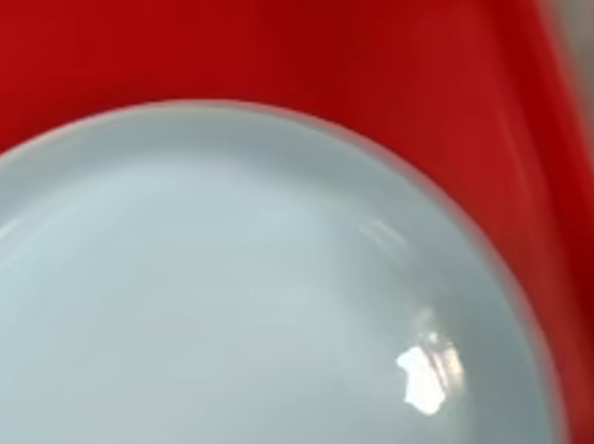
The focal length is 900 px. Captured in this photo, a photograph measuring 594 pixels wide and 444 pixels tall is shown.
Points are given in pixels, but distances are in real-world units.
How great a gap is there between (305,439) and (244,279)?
0.045 meters

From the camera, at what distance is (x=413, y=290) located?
0.252 meters

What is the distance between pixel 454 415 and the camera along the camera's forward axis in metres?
0.249

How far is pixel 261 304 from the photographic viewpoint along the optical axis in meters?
0.235

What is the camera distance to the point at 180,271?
0.228 m

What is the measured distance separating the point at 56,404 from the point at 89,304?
2.5cm

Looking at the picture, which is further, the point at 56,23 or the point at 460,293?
the point at 460,293

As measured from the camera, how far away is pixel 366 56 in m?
0.263

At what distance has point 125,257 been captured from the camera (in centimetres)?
22.3

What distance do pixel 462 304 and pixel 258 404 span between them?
0.067 meters

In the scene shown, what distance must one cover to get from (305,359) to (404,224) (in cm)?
4.8

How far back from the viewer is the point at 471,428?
25.0 cm

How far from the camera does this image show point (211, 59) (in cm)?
24.6

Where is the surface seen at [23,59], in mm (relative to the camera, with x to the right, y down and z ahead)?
(-69, -41, 229)

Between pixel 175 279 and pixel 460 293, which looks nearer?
pixel 175 279

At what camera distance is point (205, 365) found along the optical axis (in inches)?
8.95

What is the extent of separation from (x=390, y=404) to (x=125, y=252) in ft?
0.271

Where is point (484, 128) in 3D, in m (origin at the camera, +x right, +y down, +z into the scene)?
(0.057, -0.028, 0.272)

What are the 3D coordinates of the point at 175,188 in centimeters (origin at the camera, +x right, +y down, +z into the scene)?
(-3.1, -0.8, 23.2)
